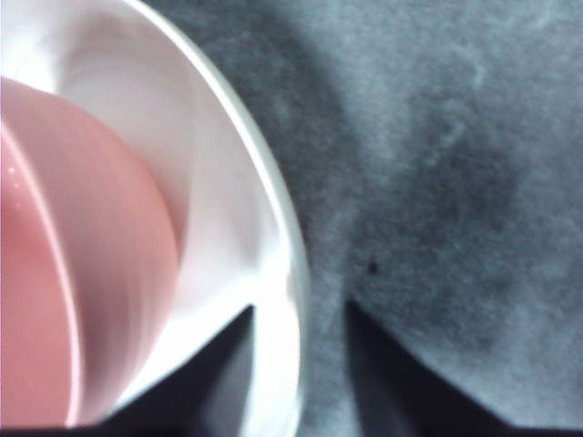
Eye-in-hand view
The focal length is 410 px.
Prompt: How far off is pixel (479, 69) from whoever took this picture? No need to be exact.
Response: Pixel (479, 69) sits 95 mm from the camera.

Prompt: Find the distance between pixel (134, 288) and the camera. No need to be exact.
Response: Pixel (134, 288) is at a depth of 105 mm.

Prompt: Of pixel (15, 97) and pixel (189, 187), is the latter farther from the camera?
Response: yep

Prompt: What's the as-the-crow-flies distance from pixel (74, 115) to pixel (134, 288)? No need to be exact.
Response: The actual distance between pixel (74, 115) and pixel (134, 288) is close to 48 mm.

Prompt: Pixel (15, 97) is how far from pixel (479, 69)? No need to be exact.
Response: Straight-line distance, pixel (479, 69) to pixel (15, 97): 108 mm.

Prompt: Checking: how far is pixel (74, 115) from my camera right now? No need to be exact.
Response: From the lens, pixel (74, 115) is about 108 mm away.

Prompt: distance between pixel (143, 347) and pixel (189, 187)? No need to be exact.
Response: In the real scene, pixel (143, 347) and pixel (189, 187) are separated by 49 mm, point to point.

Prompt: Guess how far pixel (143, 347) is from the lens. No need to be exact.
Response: The image puts pixel (143, 347) at a depth of 116 mm.

